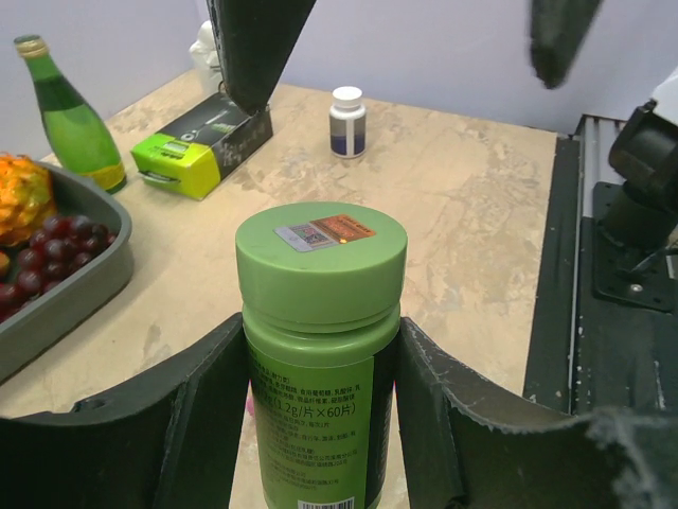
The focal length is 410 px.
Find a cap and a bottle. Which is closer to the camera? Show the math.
Cap: at (319, 262), depth ≈ 10.2 cm
Bottle: at (78, 137), depth ≈ 48.6 cm
Comparison: 10.2 < 48.6
Answer: cap
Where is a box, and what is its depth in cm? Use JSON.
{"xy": [196, 151], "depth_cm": 51.8}
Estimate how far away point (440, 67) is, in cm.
69.0
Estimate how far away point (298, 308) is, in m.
0.104
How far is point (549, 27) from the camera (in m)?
0.077
